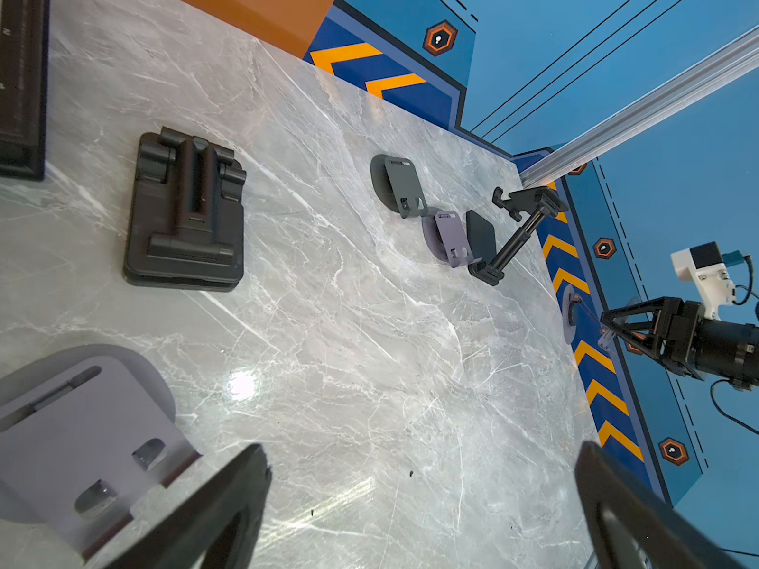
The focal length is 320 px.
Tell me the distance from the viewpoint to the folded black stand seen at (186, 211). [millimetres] 223 mm
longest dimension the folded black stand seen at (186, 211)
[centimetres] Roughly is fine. 11 cm
